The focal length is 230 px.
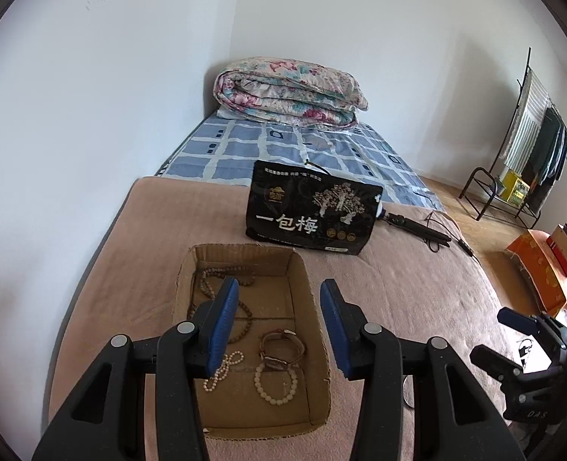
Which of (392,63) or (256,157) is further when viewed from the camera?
(392,63)

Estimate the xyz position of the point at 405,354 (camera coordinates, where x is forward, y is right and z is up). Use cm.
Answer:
(6.7, 4.5, -4.6)

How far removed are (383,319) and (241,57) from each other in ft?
5.022

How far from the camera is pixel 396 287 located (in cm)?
40.8

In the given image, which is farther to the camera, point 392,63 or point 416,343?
point 392,63

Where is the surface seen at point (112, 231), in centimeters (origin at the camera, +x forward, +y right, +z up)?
(36.8, -34.0, -0.4)

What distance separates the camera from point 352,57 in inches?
45.40

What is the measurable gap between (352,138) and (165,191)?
0.961m

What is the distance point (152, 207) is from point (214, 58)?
903 mm

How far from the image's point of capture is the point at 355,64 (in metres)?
1.187

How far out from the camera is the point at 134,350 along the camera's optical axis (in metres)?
0.065

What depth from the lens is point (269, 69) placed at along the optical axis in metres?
0.831

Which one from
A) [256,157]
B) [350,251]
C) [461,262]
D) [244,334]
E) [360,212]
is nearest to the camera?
[244,334]

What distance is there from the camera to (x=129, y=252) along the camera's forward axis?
0.351 metres

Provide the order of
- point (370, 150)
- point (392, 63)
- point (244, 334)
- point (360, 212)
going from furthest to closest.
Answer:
point (392, 63) > point (370, 150) > point (360, 212) > point (244, 334)

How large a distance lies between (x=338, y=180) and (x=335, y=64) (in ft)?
4.291

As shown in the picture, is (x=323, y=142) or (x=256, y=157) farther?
(x=323, y=142)

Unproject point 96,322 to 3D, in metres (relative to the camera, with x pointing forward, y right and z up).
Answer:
(0.242, -0.281, -0.141)

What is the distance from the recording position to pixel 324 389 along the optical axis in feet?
0.698

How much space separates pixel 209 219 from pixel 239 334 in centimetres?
24.9

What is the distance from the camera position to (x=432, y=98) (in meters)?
1.288

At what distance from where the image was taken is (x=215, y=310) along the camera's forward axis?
8.8cm

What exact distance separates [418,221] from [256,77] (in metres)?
0.863
